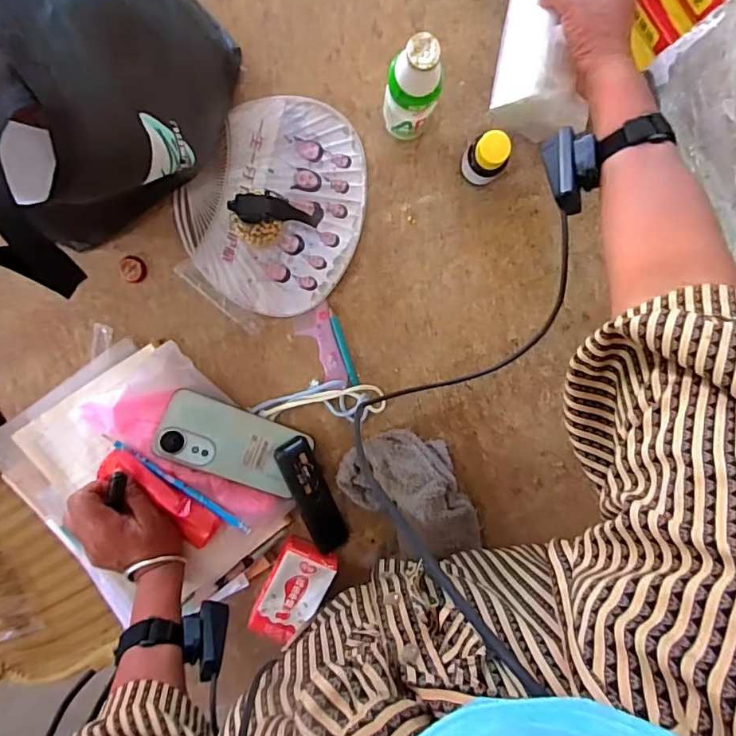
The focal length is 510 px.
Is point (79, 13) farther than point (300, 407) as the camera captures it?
No

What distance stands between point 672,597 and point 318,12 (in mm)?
608

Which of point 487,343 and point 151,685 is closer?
point 151,685

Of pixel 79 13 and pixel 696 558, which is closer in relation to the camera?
pixel 696 558

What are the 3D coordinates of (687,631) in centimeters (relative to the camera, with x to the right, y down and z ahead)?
(14.0, 11.5, 21.7)

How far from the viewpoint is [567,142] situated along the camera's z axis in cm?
44.1

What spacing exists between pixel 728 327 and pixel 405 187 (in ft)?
1.22

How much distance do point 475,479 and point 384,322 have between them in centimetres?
21.9

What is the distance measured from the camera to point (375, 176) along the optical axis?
0.57 metres

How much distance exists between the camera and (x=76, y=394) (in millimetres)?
563

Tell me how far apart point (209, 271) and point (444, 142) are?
294 millimetres

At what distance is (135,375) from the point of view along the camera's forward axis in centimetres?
54.4

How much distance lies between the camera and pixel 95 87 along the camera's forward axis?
0.29 meters

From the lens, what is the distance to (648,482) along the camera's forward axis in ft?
0.95

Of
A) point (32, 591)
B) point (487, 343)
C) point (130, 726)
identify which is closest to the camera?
point (130, 726)

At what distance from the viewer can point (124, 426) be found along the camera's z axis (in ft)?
1.76

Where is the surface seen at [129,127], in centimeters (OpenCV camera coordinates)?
(-14.3, -14.4, 31.5)

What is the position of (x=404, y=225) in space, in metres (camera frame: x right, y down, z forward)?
(0.041, -0.158, 0.576)

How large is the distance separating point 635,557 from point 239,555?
0.45m

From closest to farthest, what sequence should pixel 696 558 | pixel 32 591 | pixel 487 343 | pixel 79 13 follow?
pixel 696 558 → pixel 79 13 → pixel 487 343 → pixel 32 591

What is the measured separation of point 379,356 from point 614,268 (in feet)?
0.88

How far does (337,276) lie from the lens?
0.57m

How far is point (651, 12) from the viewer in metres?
1.01
